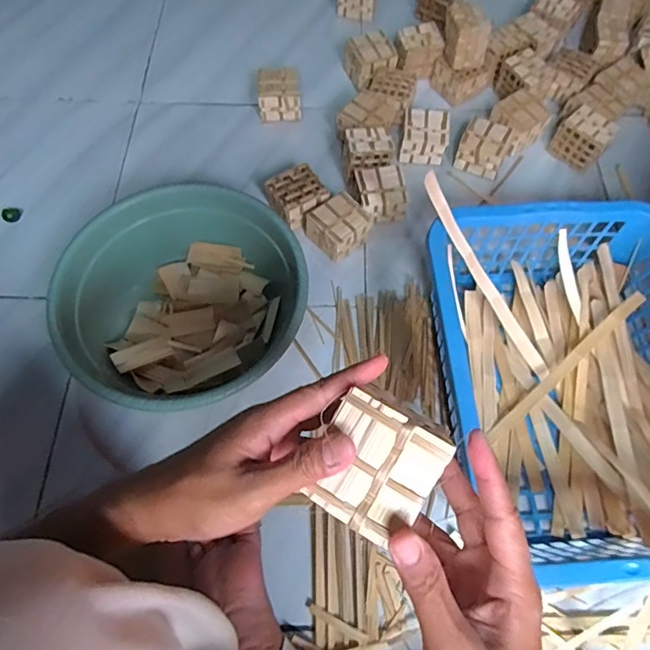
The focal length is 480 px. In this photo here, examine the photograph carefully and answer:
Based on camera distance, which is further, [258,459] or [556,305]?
[556,305]

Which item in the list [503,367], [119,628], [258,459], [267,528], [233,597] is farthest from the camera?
[503,367]

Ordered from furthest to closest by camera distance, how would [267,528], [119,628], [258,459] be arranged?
[267,528] > [258,459] > [119,628]

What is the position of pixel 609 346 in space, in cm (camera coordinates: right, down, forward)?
(36.5, 2.7, 61.1)

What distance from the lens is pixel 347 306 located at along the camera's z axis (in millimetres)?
685

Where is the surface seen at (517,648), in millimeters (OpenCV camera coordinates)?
(101, 169, 249)

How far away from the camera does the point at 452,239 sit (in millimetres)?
578

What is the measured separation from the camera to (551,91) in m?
0.820

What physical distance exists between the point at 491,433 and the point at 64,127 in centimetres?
83.2

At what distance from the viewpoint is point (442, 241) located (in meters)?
0.562

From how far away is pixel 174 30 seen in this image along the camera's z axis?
0.876m

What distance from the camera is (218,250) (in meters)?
0.690

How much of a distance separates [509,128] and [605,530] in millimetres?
579

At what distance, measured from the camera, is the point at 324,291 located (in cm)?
69.0

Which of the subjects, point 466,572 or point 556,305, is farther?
point 556,305

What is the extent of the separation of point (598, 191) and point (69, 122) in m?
0.890

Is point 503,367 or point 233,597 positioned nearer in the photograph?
point 233,597

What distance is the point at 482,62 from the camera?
0.782m

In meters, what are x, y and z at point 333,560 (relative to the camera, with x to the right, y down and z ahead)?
(0.010, 0.273, 0.551)

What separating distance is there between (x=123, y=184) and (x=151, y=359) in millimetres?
327

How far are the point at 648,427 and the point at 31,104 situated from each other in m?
1.042

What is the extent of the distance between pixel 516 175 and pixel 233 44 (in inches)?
21.79

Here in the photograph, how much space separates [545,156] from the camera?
791mm
